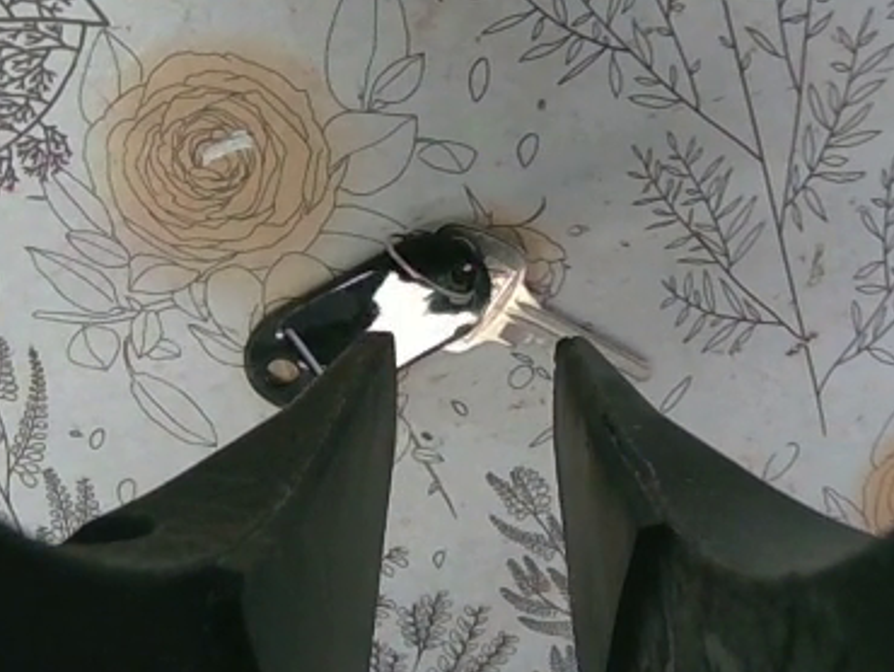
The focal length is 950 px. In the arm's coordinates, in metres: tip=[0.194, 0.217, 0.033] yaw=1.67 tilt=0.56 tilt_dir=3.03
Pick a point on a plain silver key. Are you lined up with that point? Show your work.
Plain silver key: pixel (513, 320)
Where the gripper would land: (456, 298)
Offset right in the picture ≈ 0.011 m
Offset up in the picture ≈ -0.006 m
Picture right, in the arm's axes = (cos(yaw), sin(yaw)) = (cos(1.67), sin(1.67)) = (-0.099, 0.995)
Picture up, in the arm's axes = (-sin(yaw), cos(yaw)) = (-0.995, -0.099)
Move = offset right × picture right + offset up × picture up = 0.011 × (-0.099, 0.995) + (-0.006) × (-0.995, -0.099) = (0.005, 0.012) m
Goal = tip + move = (0.194, 0.217) + (0.005, 0.012) = (0.199, 0.229) m
Length of the move = √(0.005² + 0.012²) = 0.013 m
Lined up (within 0.02 m)? 0.013 < 0.02, so yes
